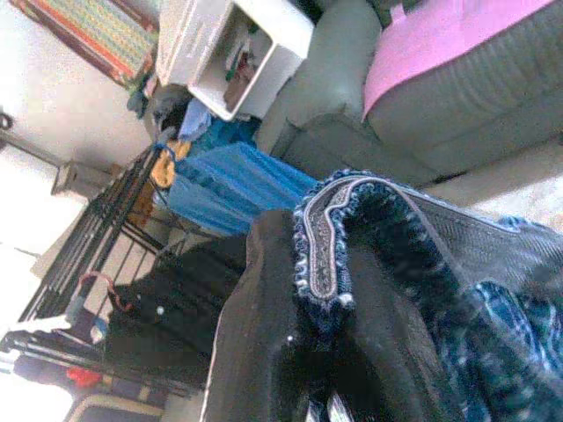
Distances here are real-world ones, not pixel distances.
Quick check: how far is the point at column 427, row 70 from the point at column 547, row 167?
roughly 43.7cm
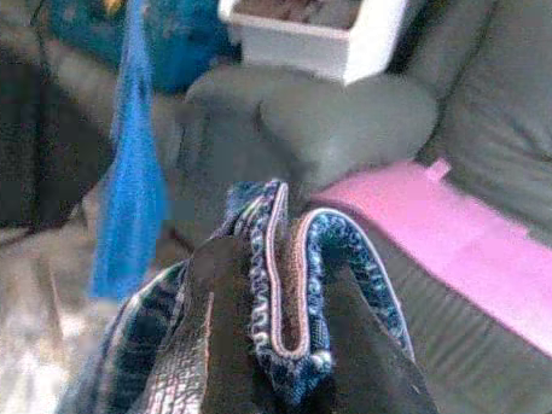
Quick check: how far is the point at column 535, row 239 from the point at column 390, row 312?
roughly 113.3cm
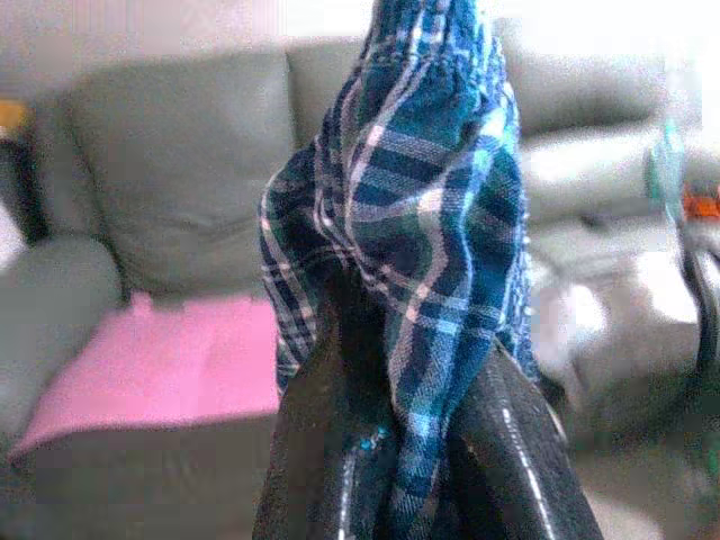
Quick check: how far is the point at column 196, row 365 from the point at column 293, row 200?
roughly 81.5cm
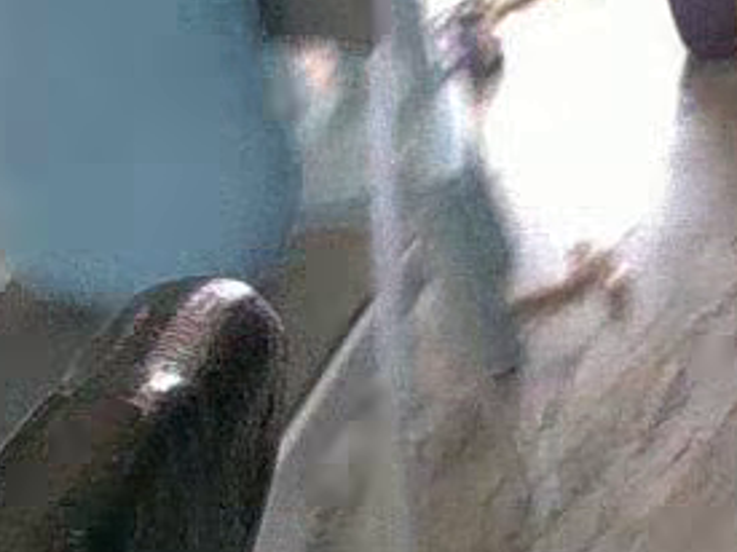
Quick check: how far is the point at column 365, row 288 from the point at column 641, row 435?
roughly 45.4cm
